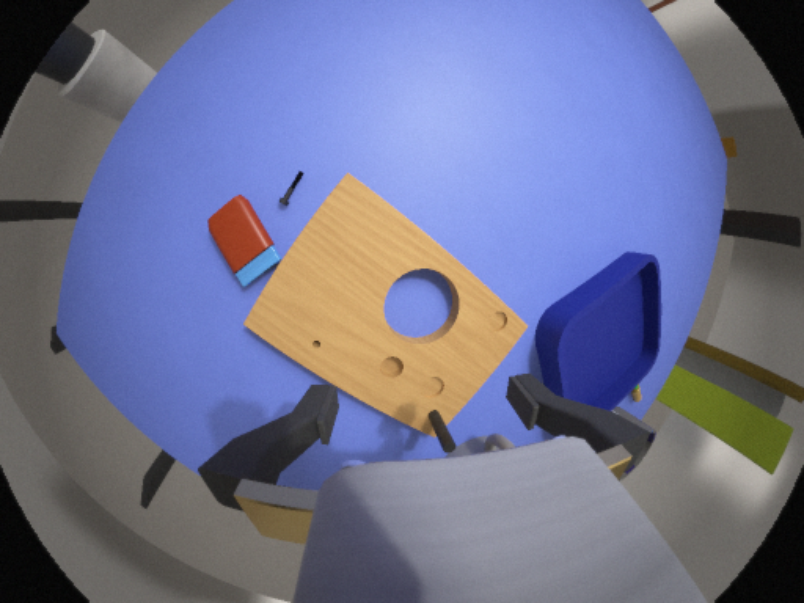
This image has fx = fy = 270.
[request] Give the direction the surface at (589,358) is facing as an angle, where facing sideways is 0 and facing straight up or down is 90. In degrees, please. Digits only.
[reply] 90
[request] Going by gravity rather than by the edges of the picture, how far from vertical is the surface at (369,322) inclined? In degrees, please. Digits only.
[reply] 90
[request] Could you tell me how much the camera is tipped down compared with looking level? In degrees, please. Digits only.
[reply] 74
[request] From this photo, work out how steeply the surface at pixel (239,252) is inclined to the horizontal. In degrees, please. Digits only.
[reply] 0
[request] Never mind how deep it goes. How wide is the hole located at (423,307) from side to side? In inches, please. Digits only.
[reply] 2
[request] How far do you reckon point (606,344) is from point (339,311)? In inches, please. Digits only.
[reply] 10
